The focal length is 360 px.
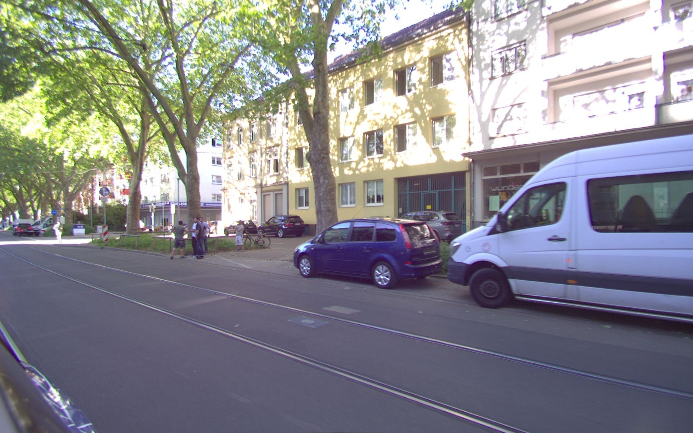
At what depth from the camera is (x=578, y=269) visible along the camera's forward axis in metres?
5.34

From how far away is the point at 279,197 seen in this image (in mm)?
33322

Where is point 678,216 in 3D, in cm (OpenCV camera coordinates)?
(440, 2, 469)

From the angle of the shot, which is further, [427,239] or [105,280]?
[105,280]

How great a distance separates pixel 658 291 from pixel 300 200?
28.2 metres

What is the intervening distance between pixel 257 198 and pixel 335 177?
2348 centimetres

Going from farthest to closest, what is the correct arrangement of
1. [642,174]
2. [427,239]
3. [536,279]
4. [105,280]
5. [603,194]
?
[105,280] > [427,239] > [536,279] > [603,194] > [642,174]

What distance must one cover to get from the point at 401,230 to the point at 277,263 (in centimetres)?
629

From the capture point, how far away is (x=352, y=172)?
86.6 ft

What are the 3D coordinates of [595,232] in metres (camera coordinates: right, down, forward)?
(3.66, 0.24, 5.19)

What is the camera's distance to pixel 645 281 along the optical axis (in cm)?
475

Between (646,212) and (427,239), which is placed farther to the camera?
(427,239)

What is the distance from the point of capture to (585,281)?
531cm

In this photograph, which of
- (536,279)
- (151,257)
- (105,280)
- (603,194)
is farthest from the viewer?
(151,257)

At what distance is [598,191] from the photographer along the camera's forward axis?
5222mm

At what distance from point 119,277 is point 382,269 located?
7.17 m

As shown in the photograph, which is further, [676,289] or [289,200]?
[289,200]

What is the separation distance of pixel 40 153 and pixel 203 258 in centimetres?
3793

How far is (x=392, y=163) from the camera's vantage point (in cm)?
2390

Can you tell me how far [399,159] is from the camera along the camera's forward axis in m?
23.6

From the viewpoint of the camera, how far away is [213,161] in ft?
191

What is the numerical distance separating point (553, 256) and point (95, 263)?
1501 cm

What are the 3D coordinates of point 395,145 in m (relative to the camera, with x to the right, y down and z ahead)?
(3.62, -4.50, 24.05)
